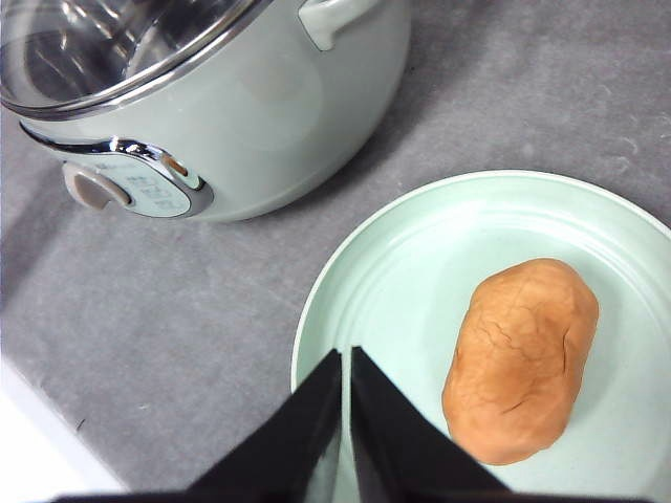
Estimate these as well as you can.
Query: Check the length of the potato. [mm] Answer in JSON.
Result: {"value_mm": 87}
Query: Next, the distance between the green plate @ x=392, y=292 and the potato @ x=514, y=381. [mm] Answer in JSON.
Result: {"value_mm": 100}
Query: Which is nearer to the camera, would you say: the potato or the green plate? Answer in JSON.
Result: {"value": "potato"}
